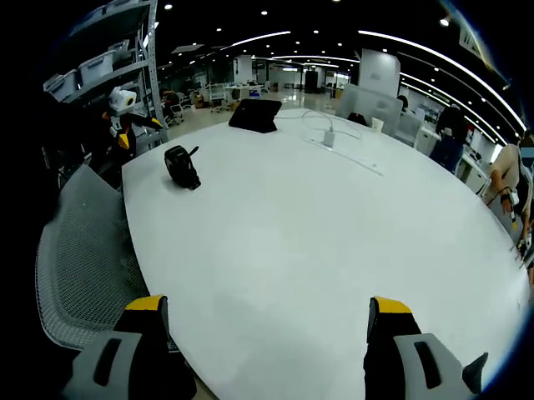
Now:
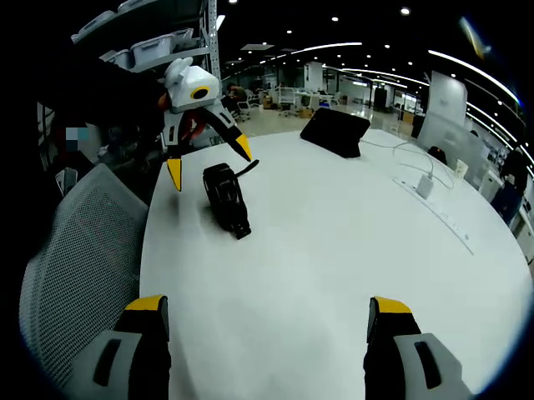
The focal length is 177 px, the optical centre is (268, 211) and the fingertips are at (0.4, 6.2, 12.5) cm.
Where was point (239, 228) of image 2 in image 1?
[193, 183]
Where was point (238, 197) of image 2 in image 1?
[189, 164]
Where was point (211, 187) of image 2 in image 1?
[172, 160]
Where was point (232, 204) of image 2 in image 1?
[186, 168]
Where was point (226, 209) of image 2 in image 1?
[183, 173]
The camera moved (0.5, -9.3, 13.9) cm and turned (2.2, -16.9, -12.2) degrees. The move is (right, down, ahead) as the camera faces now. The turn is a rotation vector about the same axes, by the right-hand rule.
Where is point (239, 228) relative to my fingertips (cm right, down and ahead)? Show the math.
Same point in image 1: (193, 183)
Lens distortion: too large to triangulate
Depth by eye ≈ 25.0 cm
Right of the camera = (x − centre x) × depth / focal length = (239 − 268) × 25.0 / 177 = -4.1 cm
Down from the camera = (y − centre y) × depth / focal length = (228 − 211) × 25.0 / 177 = 2.4 cm
From the fingertips = (right, down, depth) − fingertips = (-4.1, 2.4, 25.0) − (0.4, 6.2, 12.5) = (-4.5, -3.8, 12.5) cm
Between the fingers? no
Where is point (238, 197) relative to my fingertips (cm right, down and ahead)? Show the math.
Same point in image 1: (189, 164)
Lens distortion: too large to triangulate
Depth by eye ≈ 24.5 cm
Right of the camera = (x − centre x) × depth / focal length = (238 − 268) × 24.5 / 177 = -4.2 cm
Down from the camera = (y − centre y) × depth / focal length = (197 − 211) × 24.5 / 177 = -1.9 cm
From the fingertips = (right, down, depth) − fingertips = (-4.2, -1.9, 24.5) − (0.4, 6.2, 12.5) = (-4.6, -8.1, 12.0) cm
Between the fingers? no
